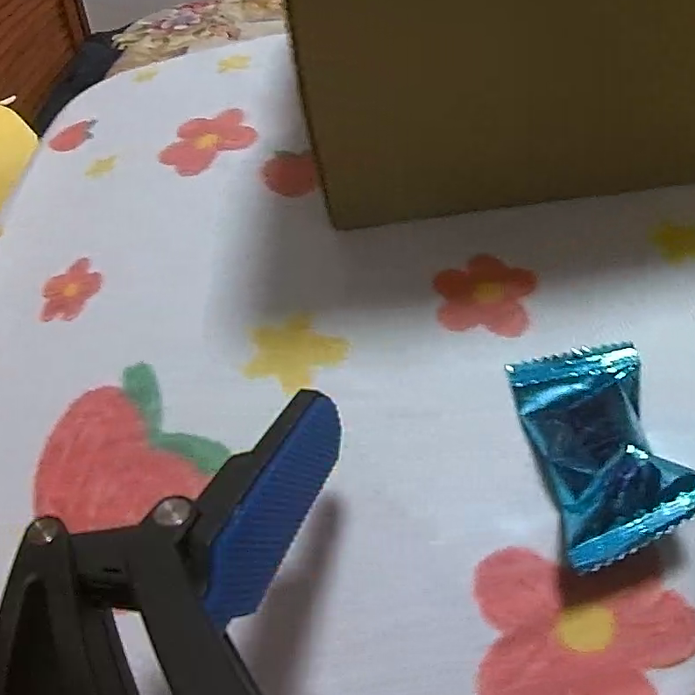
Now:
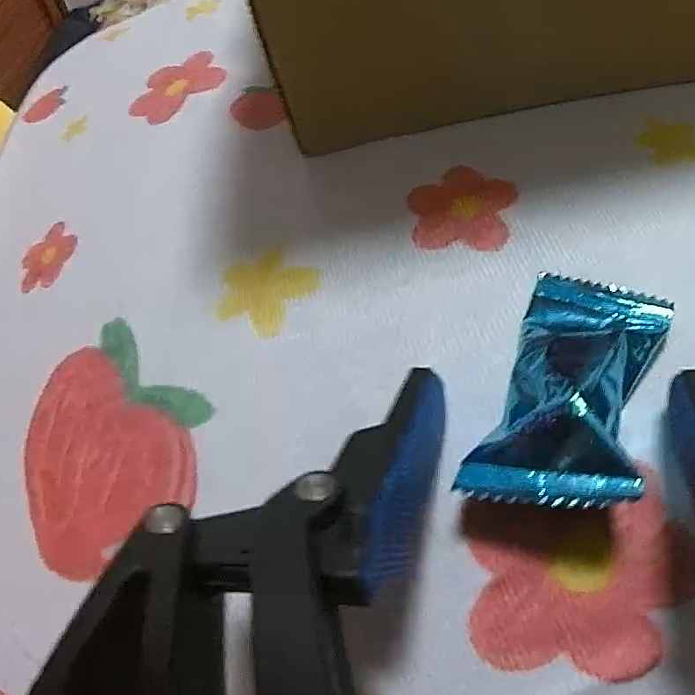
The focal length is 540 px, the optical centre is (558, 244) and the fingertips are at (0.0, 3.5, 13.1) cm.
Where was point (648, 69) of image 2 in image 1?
[663, 169]
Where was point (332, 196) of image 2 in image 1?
[361, 270]
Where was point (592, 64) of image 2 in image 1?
[612, 162]
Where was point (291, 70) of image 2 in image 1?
[330, 146]
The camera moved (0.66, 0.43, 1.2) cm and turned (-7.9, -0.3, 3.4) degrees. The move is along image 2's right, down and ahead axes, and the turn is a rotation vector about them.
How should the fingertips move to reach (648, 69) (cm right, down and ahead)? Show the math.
In image 1: (663, 169)
Lens distortion: too large to triangulate
Depth by eye ≈ 19.5 cm
Right of the camera ≈ 3.4 cm
Down from the camera ≈ -6.6 cm
Offset = (right, down, depth) − fingertips = (3.4, -6.6, 19.5) − (0.0, 3.5, 13.1) = (3.4, -10.1, 6.4) cm
Would the fingertips close on that exact spot? no
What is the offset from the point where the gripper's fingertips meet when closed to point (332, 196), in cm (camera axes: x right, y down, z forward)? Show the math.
In image 1: (361, 270)
Lens distortion: too large to triangulate
Depth by eye ≈ 16.3 cm
Right of the camera ≈ -7.3 cm
Down from the camera ≈ -1.6 cm
Offset = (right, down, depth) − fingertips = (-7.3, -1.6, 16.3) − (0.0, 3.5, 13.1) = (-7.3, -5.1, 3.2) cm
Would the fingertips close on that exact spot? no
